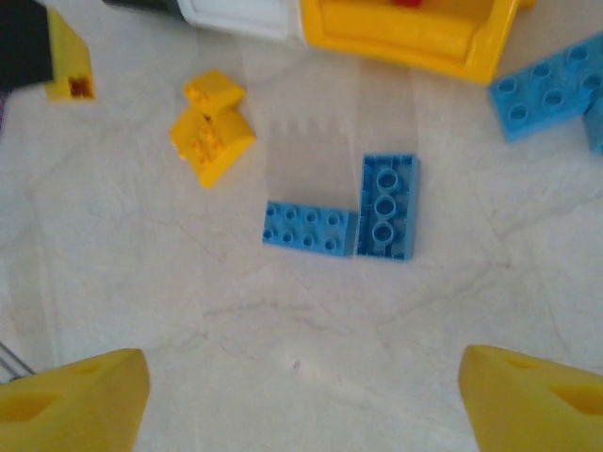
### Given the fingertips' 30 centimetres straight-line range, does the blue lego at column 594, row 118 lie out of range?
No.

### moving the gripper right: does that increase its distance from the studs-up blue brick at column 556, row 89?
No.

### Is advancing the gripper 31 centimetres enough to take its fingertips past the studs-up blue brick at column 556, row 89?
Yes.

